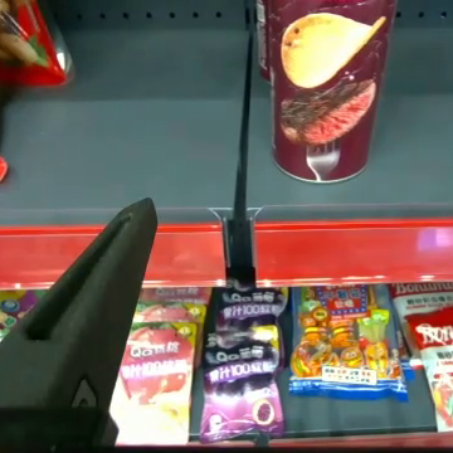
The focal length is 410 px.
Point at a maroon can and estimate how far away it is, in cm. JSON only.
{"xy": [327, 50], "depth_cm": 20.6}
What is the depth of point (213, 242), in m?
0.245
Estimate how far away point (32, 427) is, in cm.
6.1
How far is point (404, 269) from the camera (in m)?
0.252
